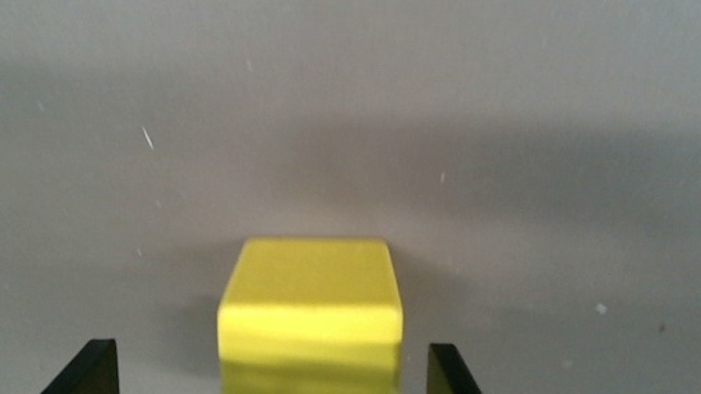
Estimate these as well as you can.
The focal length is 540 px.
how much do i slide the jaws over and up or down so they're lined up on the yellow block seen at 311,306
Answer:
1.0 cm to the right, then 2.2 cm up
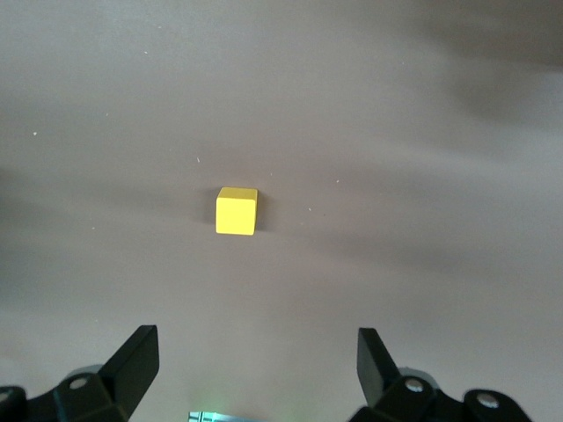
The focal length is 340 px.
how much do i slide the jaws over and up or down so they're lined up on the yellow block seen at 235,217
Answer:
4.9 cm to the left, then 2.1 cm up
